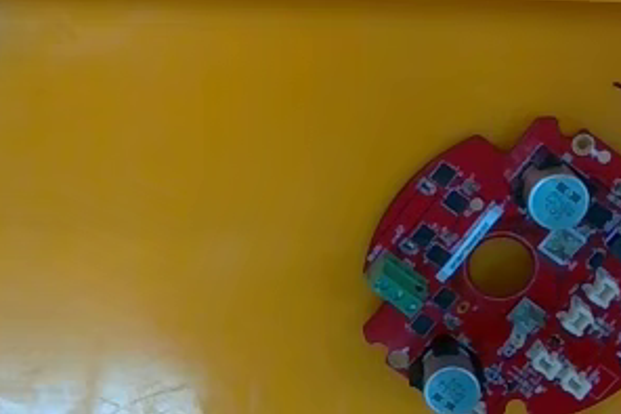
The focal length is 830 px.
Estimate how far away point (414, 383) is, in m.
0.246
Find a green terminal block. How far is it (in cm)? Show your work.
Pixel: (391, 278)
Opposite edges: (370, 264), (422, 301)
Size in pixels = sqrt((422 - 370)^2 + (301 - 264)^2) = 64 px
Real size: about 1.8 cm
Depth = focal length * real size / size in pixels = 830 * 1.8 / 64 = 23.3 cm
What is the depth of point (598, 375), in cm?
24.6
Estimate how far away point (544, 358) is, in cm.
24.0
